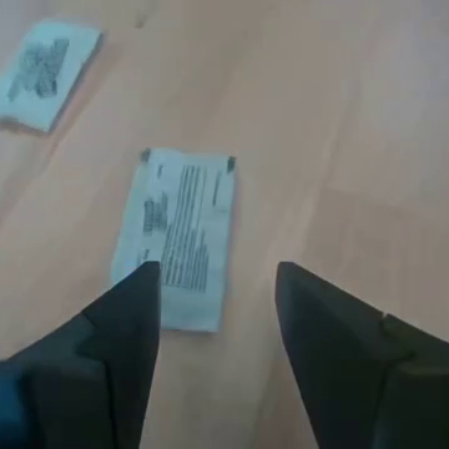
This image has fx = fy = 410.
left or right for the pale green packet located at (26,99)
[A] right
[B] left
[B]
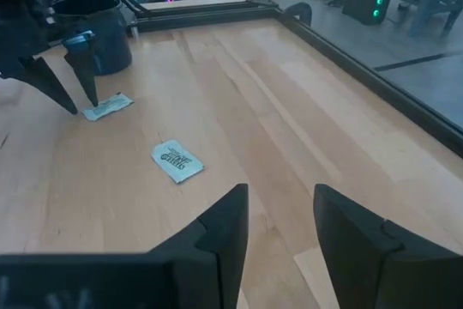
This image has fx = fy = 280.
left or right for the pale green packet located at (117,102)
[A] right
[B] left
[B]
